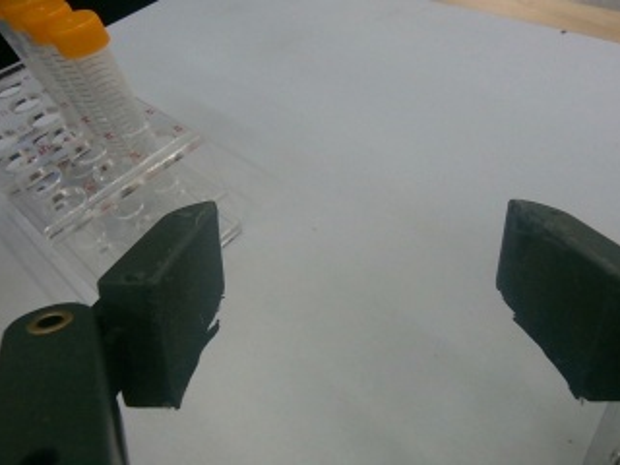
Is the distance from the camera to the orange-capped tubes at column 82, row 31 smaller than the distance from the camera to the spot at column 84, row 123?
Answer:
Yes
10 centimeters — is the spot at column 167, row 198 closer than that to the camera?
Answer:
No
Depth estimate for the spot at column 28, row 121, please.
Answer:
Around 23.1 centimeters.
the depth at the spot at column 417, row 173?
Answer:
Roughly 26.3 centimeters.
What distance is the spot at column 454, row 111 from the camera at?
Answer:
Depth: 29.7 centimeters.
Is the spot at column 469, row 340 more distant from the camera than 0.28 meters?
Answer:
No
